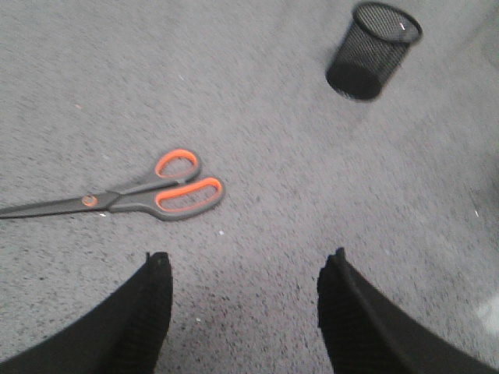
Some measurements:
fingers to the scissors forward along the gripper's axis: 22.4 cm
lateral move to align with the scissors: 9.2 cm left
